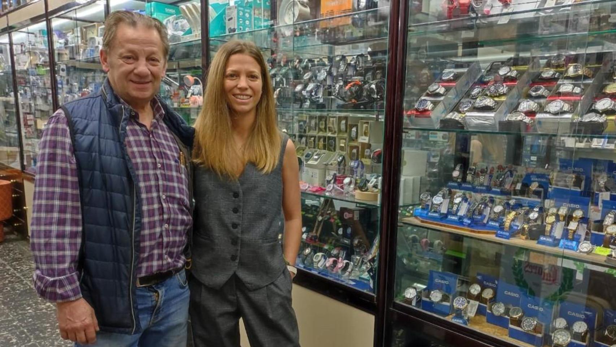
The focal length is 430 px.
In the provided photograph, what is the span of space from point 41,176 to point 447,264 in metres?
1.71

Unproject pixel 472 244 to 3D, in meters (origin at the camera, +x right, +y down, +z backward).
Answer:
(0.76, 0.33, -1.99)

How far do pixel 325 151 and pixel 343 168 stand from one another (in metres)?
0.18

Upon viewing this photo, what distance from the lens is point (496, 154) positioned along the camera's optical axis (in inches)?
73.2

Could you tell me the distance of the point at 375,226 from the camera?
2213 millimetres

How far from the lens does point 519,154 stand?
5.85 feet

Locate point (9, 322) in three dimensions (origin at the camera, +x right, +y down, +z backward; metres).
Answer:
(-2.05, 1.02, -2.96)

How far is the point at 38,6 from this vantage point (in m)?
4.23

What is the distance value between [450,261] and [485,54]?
964mm

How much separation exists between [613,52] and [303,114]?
148 cm

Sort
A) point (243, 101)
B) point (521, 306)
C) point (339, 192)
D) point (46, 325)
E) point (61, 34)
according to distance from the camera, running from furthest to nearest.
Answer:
point (61, 34), point (46, 325), point (339, 192), point (521, 306), point (243, 101)

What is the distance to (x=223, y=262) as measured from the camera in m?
1.45

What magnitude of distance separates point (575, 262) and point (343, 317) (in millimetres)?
987

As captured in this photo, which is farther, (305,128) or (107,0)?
(107,0)

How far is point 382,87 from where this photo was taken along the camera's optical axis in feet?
6.89

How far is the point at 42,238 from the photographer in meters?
1.16

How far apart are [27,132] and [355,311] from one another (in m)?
4.49

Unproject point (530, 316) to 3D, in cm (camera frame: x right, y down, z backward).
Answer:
(86, 55, -167)

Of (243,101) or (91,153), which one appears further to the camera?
(243,101)

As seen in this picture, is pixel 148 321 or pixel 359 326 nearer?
pixel 148 321

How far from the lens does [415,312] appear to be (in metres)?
1.80

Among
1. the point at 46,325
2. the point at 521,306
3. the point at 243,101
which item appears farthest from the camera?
the point at 46,325

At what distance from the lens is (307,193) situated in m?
2.38
